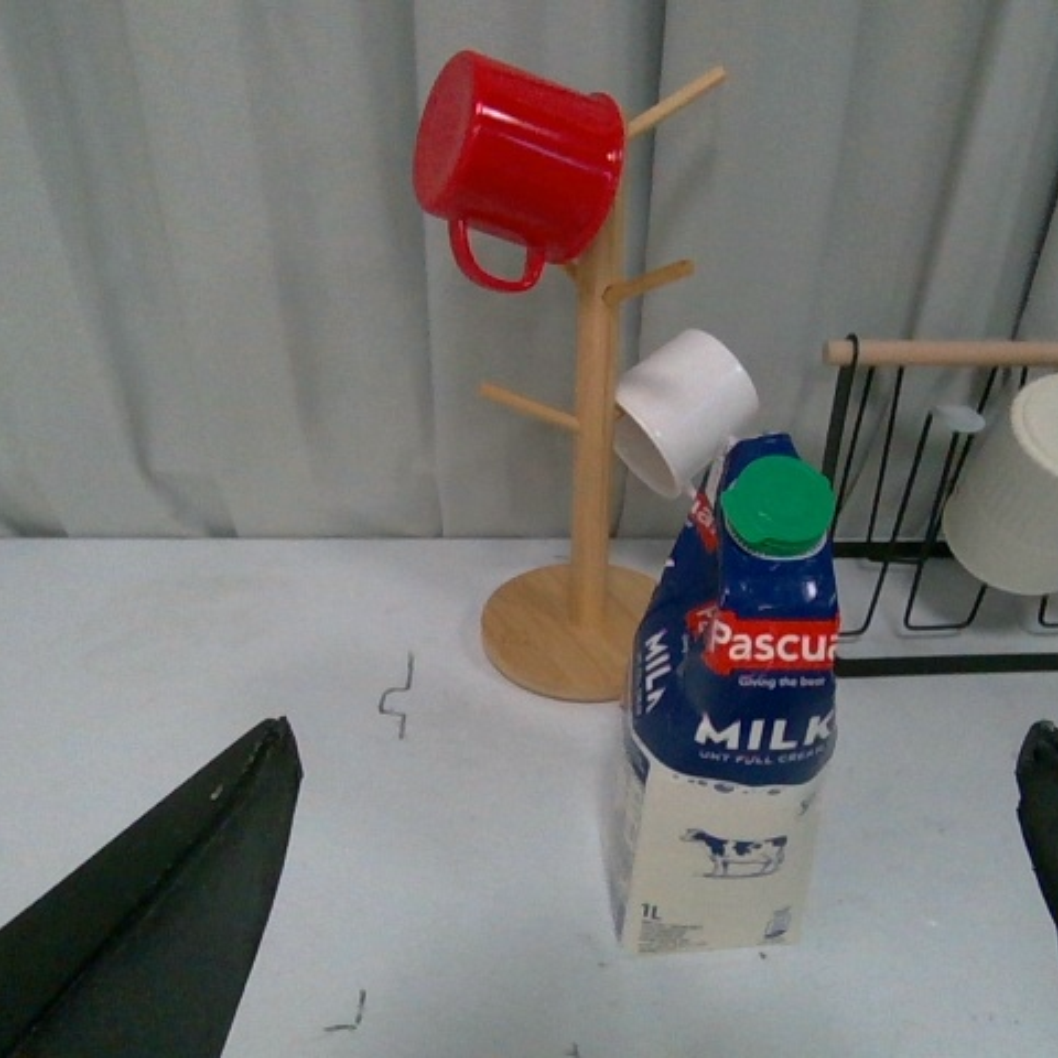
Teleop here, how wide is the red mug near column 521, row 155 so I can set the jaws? 8.8 centimeters.
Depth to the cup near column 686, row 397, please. 46.0 centimeters.
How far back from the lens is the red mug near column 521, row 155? 35.3 centimeters.
